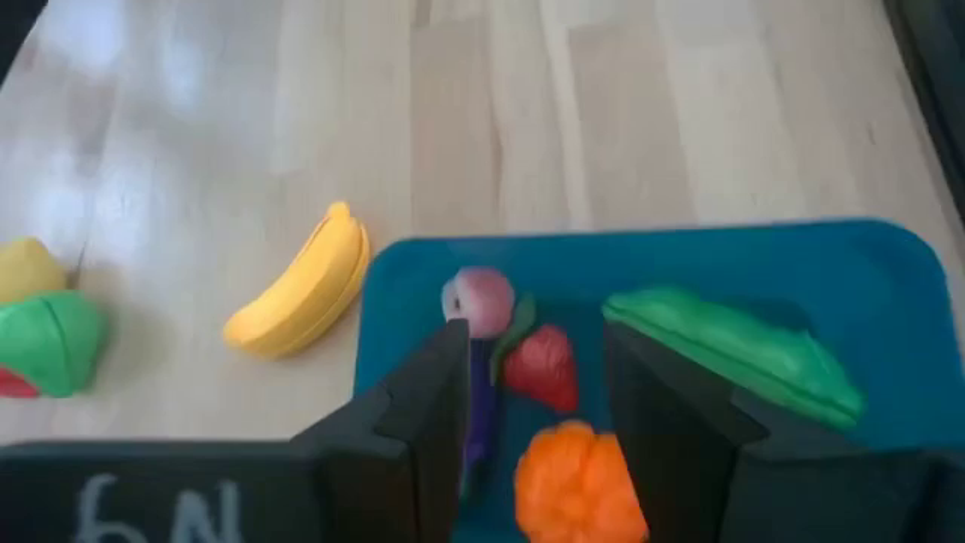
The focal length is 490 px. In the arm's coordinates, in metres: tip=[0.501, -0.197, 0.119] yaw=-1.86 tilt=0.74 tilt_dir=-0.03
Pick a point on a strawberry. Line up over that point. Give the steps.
Strawberry: pixel (540, 362)
Going straight down, the gripper lands at: (564, 396)
Gap right in the image ≈ -0.008 m
Gap up in the image ≈ 0.012 m
Image right, in the arm's axes = (cos(yaw), sin(yaw)) = (cos(-1.86), sin(-1.86)) = (-0.285, -0.958)
Image up, in the arm's axes = (-sin(yaw), cos(yaw)) = (0.958, -0.285)
Move = gap right × image right + gap up × image up = -0.008 × (-0.285, -0.958) + 0.012 × (0.958, -0.285) = (0.014, 0.004) m
Target = tip + move = (0.501, -0.197) + (0.014, 0.004) = (0.515, -0.193) m
Distance to move = √(0.014² + 0.004²) = 0.015 m
Lined up before the move (within 0.02 m)? 0.015 < 0.02, so yes
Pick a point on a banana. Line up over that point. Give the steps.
Banana: pixel (290, 315)
Going straight down, the gripper lands at: (564, 396)
Gap right in the image ≈ -0.132 m
Gap up in the image ≈ 0.041 m
Image right, in the arm's axes = (cos(yaw), sin(yaw)) = (cos(-1.86), sin(-1.86)) = (-0.285, -0.958)
Image up, in the arm's axes = (-sin(yaw), cos(yaw)) = (0.958, -0.285)
Move = gap right × image right + gap up × image up = -0.132 × (-0.285, -0.958) + 0.041 × (0.958, -0.285) = (0.077, 0.115) m
Target = tip + move = (0.501, -0.197) + (0.077, 0.115) = (0.578, -0.082) m
Distance to move = √(0.077² + 0.115²) = 0.138 m
Lined up before the move (within 0.02 m)? 0.138 ≥ 0.02, so no
